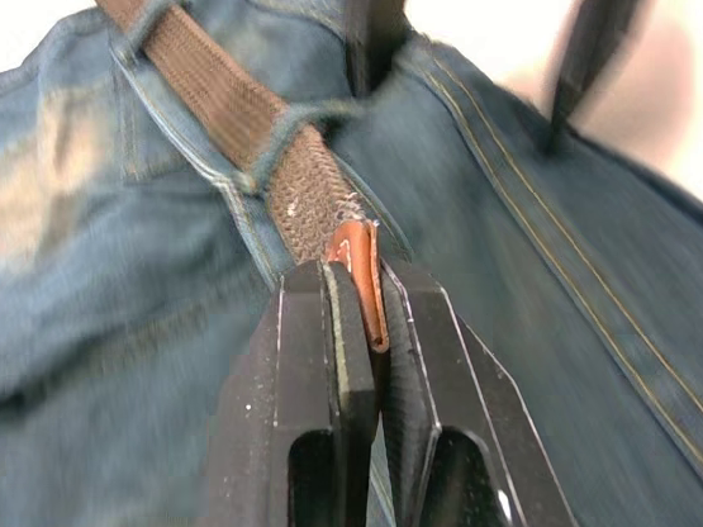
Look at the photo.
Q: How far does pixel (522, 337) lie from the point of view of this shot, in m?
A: Pixel (522, 337) appears at a camera distance of 0.152 metres.
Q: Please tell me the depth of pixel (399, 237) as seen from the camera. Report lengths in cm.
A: The distance from the camera to pixel (399, 237) is 15.7 centimetres.
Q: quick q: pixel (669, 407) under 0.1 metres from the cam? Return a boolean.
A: false
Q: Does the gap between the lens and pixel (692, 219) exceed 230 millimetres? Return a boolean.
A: false
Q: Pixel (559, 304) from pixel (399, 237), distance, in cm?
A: The vector from pixel (559, 304) to pixel (399, 237) has a length of 5.2 centimetres.
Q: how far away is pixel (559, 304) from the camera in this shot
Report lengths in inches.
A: Along the camera's viewing axis, pixel (559, 304) is 6.0 inches out.
